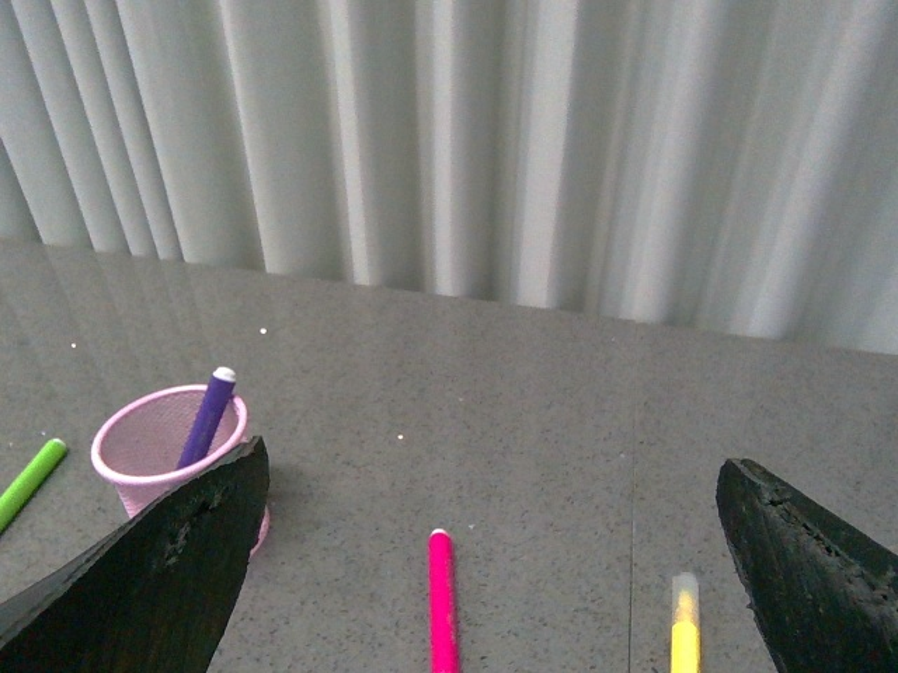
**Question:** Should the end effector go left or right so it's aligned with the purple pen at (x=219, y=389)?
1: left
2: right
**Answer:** 1

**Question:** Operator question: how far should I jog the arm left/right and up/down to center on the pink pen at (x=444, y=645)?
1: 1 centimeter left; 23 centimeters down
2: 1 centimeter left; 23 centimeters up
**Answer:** 1

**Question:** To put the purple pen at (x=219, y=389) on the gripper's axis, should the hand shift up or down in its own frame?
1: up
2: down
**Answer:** 2

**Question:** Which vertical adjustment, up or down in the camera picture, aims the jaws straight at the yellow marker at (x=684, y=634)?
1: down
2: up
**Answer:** 1

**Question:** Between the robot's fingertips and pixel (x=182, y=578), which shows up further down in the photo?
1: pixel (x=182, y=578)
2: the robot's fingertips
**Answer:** 1

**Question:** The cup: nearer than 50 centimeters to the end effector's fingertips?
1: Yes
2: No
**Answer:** 1

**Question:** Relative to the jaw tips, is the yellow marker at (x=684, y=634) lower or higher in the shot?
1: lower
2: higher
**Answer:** 1

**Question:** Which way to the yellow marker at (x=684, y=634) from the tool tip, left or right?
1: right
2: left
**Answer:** 1

